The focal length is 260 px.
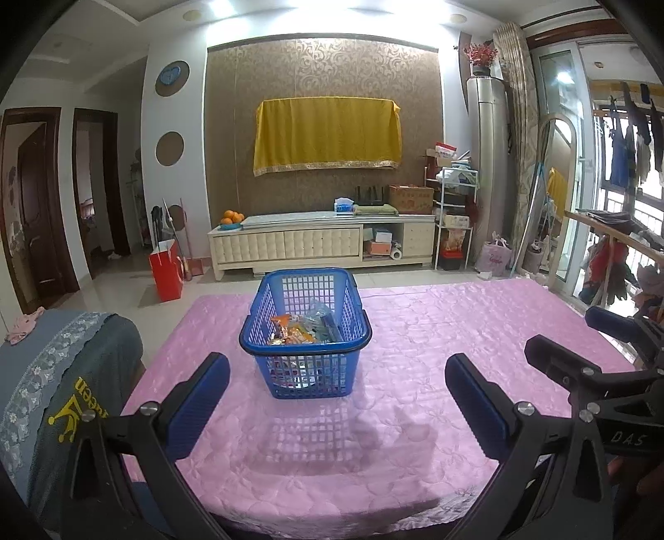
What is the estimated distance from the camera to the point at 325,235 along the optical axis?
5.833 feet

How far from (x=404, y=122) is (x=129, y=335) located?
7.387ft

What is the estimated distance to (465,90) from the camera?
1.583 m

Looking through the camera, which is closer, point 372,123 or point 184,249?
point 372,123

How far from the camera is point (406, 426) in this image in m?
0.314

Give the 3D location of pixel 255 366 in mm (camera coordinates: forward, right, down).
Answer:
(436, -149, 163)

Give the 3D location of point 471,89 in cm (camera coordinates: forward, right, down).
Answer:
(147.2, 113.8, -158.0)

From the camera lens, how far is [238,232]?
66.64 inches

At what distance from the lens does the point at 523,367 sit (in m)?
0.386

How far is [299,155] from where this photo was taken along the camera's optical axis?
1.767 m

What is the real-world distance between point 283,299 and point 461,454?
44.8cm

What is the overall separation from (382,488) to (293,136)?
201.5cm

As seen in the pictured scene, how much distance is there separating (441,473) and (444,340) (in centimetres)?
30.2

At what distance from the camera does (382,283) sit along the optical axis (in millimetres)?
1730

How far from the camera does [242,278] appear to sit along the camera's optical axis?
182.9 cm

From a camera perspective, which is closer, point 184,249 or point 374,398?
point 374,398

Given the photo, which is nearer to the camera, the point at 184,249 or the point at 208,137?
the point at 208,137
